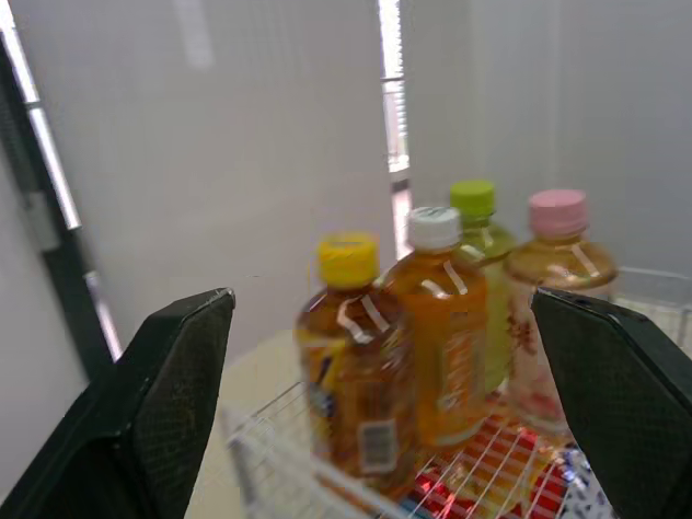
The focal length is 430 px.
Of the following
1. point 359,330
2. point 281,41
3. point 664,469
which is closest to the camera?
point 664,469

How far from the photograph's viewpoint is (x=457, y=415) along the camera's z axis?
11.12 inches

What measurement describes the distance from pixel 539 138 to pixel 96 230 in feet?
2.54

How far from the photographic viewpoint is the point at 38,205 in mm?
525

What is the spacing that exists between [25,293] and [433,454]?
1.794 ft

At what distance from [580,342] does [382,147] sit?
2.851 feet

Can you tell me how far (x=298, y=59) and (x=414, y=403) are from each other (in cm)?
67.8

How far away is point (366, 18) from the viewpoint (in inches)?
32.90

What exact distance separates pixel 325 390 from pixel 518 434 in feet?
0.56

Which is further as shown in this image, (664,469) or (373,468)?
(373,468)

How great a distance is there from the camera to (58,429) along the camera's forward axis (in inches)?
2.26

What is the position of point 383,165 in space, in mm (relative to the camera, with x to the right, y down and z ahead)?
(81, -200, 924)

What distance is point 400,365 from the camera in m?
0.23

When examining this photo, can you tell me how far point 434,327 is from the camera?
250mm

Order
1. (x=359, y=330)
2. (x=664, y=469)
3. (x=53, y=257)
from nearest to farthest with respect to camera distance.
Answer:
(x=664, y=469), (x=359, y=330), (x=53, y=257)

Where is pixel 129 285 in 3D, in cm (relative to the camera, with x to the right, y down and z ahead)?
(-31.7, 3.8, 63.1)

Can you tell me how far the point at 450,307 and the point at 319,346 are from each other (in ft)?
0.26

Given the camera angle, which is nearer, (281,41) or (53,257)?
(53,257)

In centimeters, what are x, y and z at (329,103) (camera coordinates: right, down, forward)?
(-3.1, -29.4, 81.2)

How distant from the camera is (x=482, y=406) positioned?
0.30 m

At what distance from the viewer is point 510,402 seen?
1.067ft

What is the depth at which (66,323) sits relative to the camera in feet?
1.93

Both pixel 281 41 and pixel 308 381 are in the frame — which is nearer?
pixel 308 381
